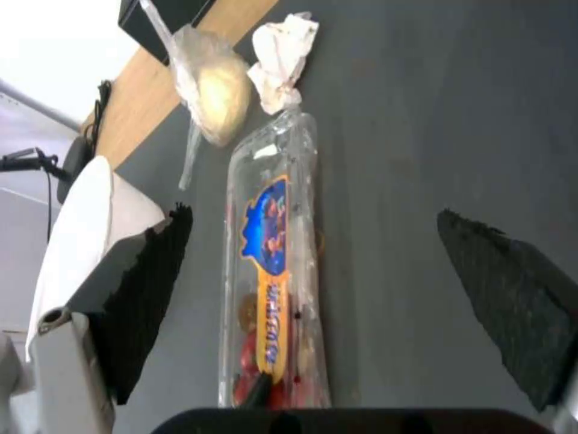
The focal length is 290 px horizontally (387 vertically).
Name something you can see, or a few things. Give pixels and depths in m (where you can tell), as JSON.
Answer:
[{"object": "knotted clear bag", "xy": [219, 102]}, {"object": "crumpled tissue", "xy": [280, 54], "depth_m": 0.310}, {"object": "clear clamshell box", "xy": [271, 254]}]

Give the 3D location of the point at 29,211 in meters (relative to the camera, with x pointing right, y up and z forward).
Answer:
(-0.983, 0.012, 1.096)

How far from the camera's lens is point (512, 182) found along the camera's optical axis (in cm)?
18.2

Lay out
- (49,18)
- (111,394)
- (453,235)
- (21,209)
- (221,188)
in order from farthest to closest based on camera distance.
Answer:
(21,209) → (49,18) → (221,188) → (453,235) → (111,394)

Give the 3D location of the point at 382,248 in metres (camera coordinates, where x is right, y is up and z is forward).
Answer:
(0.071, -0.019, 0.223)

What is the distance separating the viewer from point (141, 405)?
355 millimetres

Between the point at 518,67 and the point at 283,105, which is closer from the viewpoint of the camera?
the point at 518,67

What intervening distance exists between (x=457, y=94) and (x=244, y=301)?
0.210 m

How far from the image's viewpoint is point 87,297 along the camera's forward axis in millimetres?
72

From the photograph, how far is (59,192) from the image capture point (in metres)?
0.790

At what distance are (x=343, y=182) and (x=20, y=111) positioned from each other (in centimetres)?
100.3

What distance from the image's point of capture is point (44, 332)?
6.3 centimetres

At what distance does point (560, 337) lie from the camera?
2.72 inches

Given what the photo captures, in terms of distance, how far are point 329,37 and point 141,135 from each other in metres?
0.428

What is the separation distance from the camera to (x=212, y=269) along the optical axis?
33.5cm

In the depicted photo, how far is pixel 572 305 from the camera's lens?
0.225 ft

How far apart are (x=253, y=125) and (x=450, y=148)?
0.707ft

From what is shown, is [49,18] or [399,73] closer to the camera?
[399,73]
